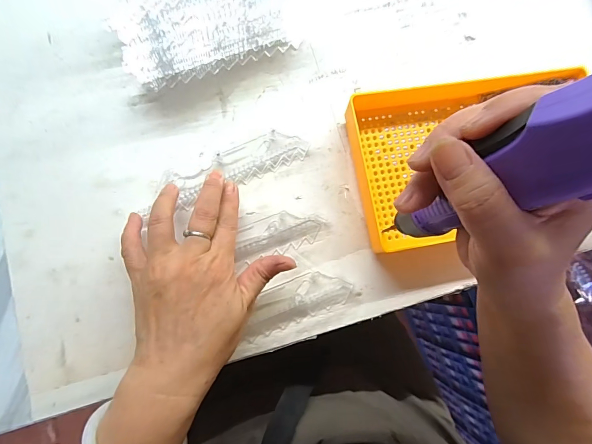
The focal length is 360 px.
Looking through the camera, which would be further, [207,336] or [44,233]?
[44,233]

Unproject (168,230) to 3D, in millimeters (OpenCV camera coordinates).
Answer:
(-99, 7, 275)

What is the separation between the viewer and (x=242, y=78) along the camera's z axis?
0.358 metres

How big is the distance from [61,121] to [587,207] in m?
0.399

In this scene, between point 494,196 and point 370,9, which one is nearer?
point 494,196

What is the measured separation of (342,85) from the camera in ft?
1.200

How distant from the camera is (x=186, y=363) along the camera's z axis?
0.243m

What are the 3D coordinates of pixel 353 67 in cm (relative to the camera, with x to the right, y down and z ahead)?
(6.0, -16.2, 37.2)

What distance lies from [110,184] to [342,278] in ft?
0.763

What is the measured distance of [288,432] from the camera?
0.326 meters

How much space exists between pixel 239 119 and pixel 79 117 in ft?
0.489

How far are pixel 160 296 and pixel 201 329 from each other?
38 mm

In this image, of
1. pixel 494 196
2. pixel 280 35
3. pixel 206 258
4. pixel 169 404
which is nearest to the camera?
pixel 494 196

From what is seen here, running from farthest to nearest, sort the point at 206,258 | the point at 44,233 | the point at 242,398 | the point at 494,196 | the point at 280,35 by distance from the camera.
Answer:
the point at 242,398 > the point at 280,35 > the point at 44,233 > the point at 206,258 > the point at 494,196

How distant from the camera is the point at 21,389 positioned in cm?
29.5

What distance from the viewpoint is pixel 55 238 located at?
0.313 meters

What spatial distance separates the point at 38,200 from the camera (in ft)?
1.043

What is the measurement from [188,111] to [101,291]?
0.184 m

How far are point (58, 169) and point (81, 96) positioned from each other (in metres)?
0.074

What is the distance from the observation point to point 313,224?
339 mm

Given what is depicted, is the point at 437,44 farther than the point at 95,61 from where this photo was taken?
Yes

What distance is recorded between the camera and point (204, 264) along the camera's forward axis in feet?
0.876

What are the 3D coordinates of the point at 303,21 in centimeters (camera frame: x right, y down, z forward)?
(0.8, -20.9, 37.0)
